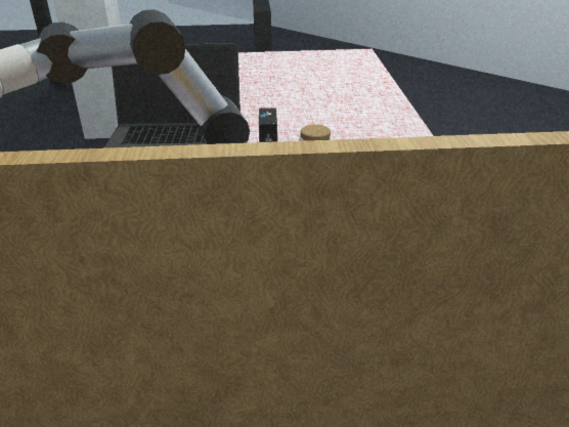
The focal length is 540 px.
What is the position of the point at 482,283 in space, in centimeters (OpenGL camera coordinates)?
(16.1, -5.7, -43.7)

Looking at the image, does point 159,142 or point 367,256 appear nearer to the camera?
point 367,256

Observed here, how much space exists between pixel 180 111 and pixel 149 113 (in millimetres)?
86

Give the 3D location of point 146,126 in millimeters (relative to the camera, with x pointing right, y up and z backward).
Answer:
(-381, 241, -1480)

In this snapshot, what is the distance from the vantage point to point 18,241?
385 millimetres

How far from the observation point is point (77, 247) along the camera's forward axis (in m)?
0.391

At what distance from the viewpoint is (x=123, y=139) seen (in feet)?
4.630

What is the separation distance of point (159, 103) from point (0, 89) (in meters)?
0.577

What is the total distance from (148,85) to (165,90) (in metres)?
0.046

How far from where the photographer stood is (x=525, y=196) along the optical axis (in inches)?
15.47

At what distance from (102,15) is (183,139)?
5.303 feet

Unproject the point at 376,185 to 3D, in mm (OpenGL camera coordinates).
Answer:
(65, 20, -380)

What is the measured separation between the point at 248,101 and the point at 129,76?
37.2 cm

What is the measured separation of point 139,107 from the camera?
1484 mm

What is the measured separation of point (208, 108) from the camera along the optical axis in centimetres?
102.1

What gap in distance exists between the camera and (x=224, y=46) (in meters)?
1.438

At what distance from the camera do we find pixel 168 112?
58.66 inches

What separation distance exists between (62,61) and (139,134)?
45.7 centimetres

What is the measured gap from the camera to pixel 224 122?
103.2 cm
